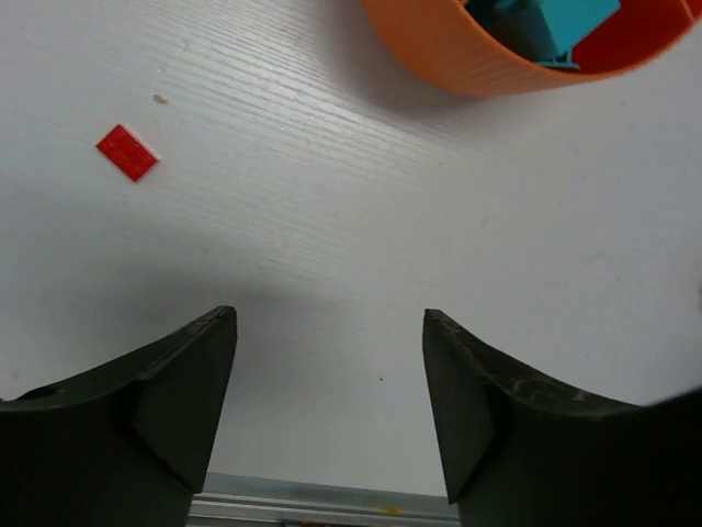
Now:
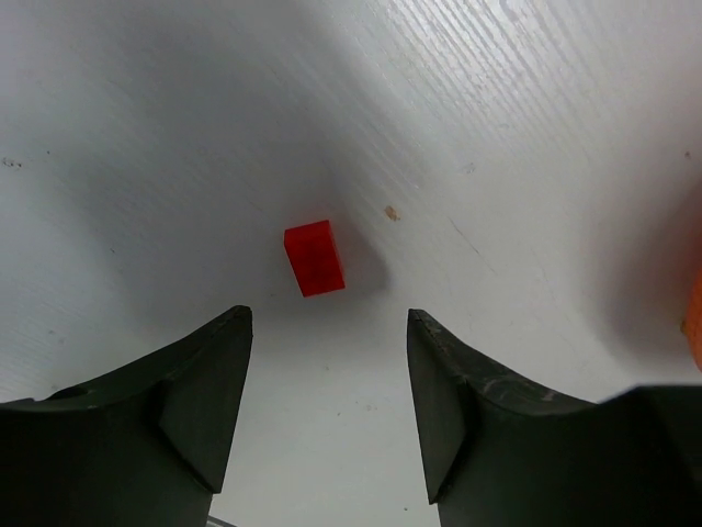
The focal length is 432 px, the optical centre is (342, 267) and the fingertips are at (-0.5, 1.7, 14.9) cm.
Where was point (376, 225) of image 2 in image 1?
[155, 112]
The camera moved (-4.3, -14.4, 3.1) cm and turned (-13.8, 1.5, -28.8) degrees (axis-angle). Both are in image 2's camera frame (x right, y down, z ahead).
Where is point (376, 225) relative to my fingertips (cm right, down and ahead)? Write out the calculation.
Match in image 1: (155, 112)
Lens distortion: small
With the camera's turn undone = (155, 112) rotated by (13.8, -1.5, 28.8) degrees = (255, -109)
Shift in y = -109 − 225 = -334 px
Pixels from centre = -109 − 267 = -376 px
Depth = (focal length × move down − pixels from centre × move ahead) ÷ shift = (432 × (-14.4) − (-376) × 3.1) ÷ (-334) = (-6220.8 − (-1165.6)) ÷ (-334) = -5055.2 ÷ (-334) = 15.1 cm
Right of the camera = (x − centre x) × depth ÷ focal length = (376 − 342) × 15.1 ÷ 432 = 1.2 cm
Down from the camera = (y − centre y) × depth ÷ focal length = (225 − 267) × 15.1 ÷ 432 = -1.5 cm
Offset = (right, down, depth) − fingertips = (1.2, -1.5, 15.1) − (-0.5, 1.7, 14.9) = (1.7, -3.2, 0.2) cm
Between the fingers? no
